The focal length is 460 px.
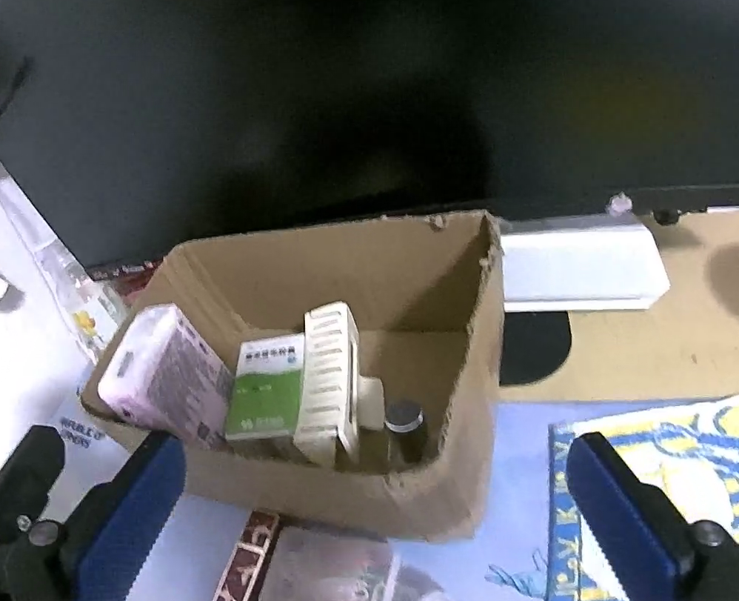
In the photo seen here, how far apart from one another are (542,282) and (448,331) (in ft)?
0.25

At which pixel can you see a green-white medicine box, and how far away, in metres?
(266, 390), 0.268 metres

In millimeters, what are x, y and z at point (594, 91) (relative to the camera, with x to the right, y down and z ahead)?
(112, -105, 191)

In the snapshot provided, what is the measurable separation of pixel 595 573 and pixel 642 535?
159 millimetres

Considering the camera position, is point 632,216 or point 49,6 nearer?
point 49,6

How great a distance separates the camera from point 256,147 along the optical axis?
0.25 metres

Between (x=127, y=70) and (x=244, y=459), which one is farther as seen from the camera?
(x=127, y=70)

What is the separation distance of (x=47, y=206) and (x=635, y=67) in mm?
429

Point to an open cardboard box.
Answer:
(467, 331)

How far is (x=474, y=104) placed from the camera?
8.34 inches

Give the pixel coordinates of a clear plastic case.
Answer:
(329, 579)

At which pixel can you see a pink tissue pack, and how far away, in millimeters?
[162, 376], 228 millimeters

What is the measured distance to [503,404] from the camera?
27.4 cm

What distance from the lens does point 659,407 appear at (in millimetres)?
234

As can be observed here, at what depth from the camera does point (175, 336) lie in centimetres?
24.5

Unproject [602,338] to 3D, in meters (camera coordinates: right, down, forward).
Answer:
(0.161, 0.026, 0.287)

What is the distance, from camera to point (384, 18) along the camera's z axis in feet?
0.60

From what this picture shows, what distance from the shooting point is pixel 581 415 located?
0.25 m

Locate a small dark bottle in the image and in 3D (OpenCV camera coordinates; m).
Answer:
(404,424), at (0.015, 0.054, 0.193)

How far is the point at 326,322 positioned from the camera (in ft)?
0.96

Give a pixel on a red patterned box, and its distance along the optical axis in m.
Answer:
[243,568], 0.216 m

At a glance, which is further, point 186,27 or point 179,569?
point 179,569

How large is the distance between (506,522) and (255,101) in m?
0.27
